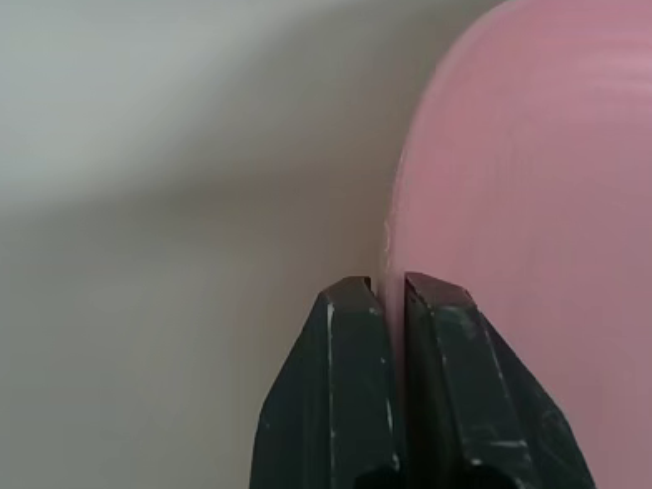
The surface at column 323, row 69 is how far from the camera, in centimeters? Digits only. 13.7
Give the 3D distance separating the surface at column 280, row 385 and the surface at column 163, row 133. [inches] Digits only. 2.7
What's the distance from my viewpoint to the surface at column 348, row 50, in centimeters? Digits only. 14.0
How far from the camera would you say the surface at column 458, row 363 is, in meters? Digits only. 0.072
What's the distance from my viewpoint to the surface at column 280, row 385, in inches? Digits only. 2.9
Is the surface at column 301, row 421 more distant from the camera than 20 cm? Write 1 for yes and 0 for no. 0
